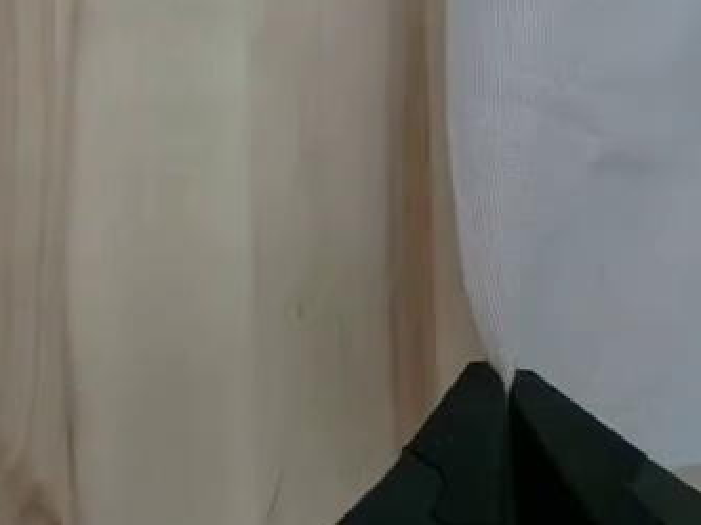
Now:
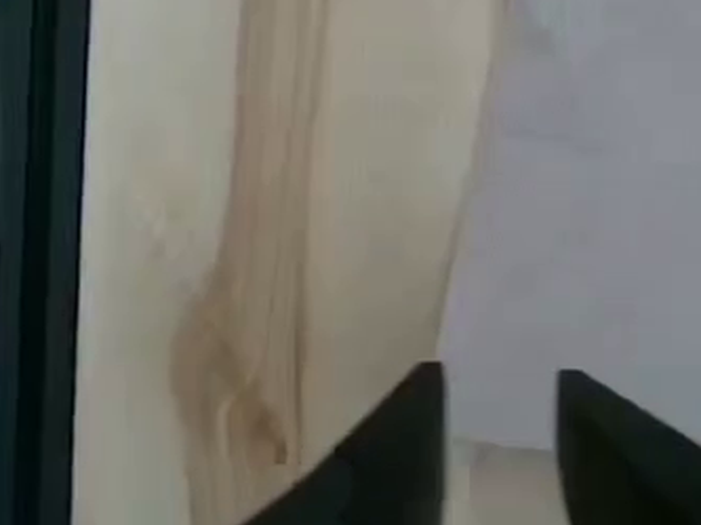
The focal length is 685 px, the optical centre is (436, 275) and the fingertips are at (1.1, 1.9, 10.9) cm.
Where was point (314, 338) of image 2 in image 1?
[86, 400]
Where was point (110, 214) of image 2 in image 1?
out of view
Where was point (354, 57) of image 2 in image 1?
[110, 111]
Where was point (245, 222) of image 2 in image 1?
out of view
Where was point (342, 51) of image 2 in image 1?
[96, 106]
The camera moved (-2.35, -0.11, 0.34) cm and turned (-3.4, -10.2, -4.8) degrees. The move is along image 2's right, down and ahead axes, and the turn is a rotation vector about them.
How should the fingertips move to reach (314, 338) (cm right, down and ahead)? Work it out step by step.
Same point in image 1: (86, 400)
Lens distortion: small
Without the rotation = (86, 400) rotated by (3.4, 10.2, 4.8) degrees = (224, 329)
Parallax in x = 224 - 314 = -90 px
Pixels from centre = 224 - 436 = -212 px
Depth = (focal length · move right - pixels from centre · move ahead) / parallax = (685 · (-2.35) - (-212) · 0.34) / (-90) = (-1609.75 - (-72.08)) / (-90) = -1537.67 / (-90) = 17.1 cm
Right of the camera = (x - centre x) · depth / focal length = (314 - 436) · 17.1 / 685 = -3.0 cm
Down from the camera = (y - centre y) · depth / focal length = (338 - 275) · 17.1 / 685 = 1.6 cm
From the fingertips = (right, down, depth) - fingertips = (-3.0, 1.6, 17.1) - (1.1, 1.9, 10.9) = (-4.1, -0.3, 6.2) cm
Between the fingers? no
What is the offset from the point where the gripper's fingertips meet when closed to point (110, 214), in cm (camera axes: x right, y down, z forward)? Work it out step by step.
Same point in image 1: out of view, so can't triangulate
Estimated depth ≈ 16.2 cm
Right of the camera = (x - centre x) · depth / focal length = (110 - 436) · 16.2 / 685 = -7.7 cm
Down from the camera = (y - centre y) · depth / focal length = (214 - 275) · 16.2 / 685 = -1.4 cm
From the fingertips = (right, down, depth) - fingertips = (-7.7, -1.4, 16.2) - (1.1, 1.9, 10.9) = (-8.8, -3.3, 5.3) cm
Between the fingers? no
